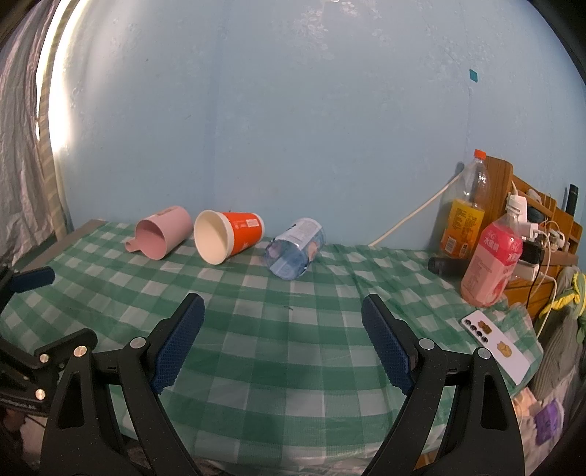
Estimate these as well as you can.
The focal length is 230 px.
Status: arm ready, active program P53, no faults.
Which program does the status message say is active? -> The active program is P53.
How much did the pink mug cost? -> I can't tell the mug's price from the photo.
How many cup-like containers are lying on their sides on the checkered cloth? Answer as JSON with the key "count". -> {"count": 3}
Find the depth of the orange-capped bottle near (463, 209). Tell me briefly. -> Its depth is about 34.8 cm.
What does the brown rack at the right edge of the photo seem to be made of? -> It seems to be made of wood.
